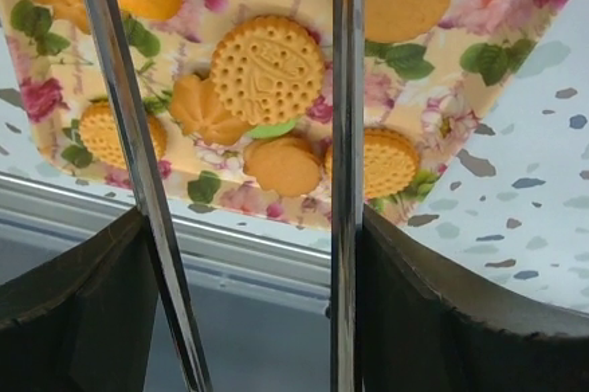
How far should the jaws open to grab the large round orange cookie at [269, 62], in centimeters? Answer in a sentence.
It measures about 4.7 cm.
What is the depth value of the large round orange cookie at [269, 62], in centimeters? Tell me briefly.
Close to 21.8 cm.
